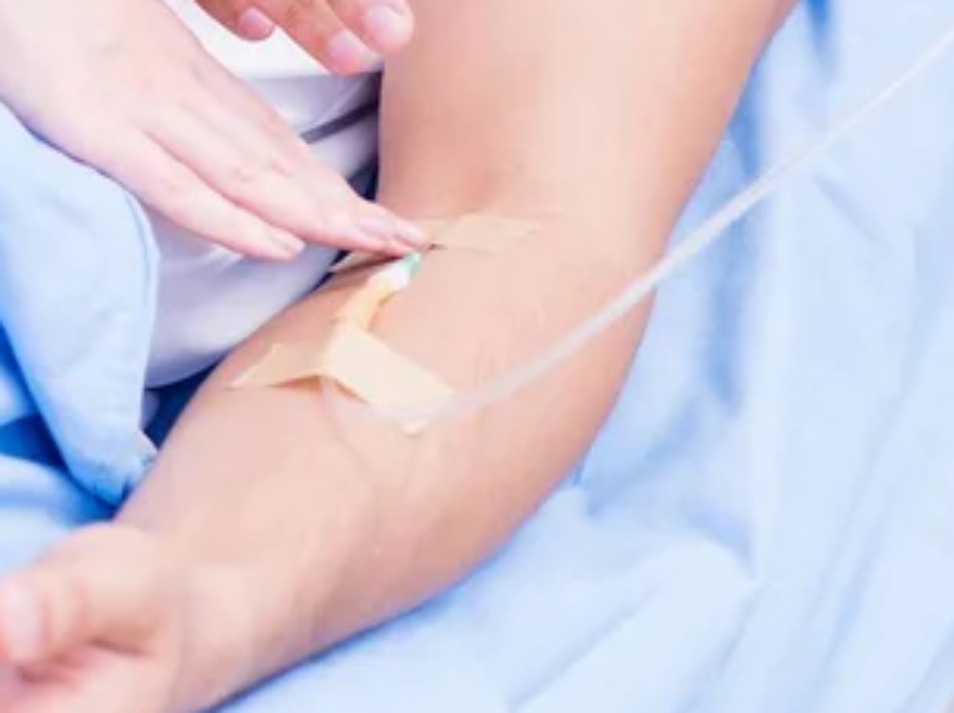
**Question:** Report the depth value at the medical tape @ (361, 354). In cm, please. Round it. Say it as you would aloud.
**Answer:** one hundred four centimetres

